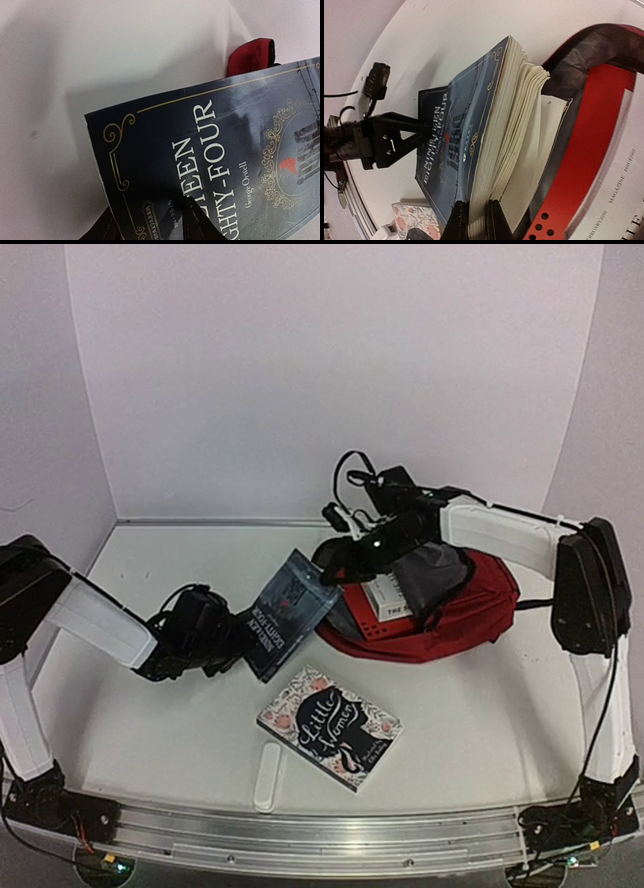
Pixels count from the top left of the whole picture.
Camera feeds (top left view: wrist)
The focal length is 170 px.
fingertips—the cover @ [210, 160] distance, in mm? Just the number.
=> 41
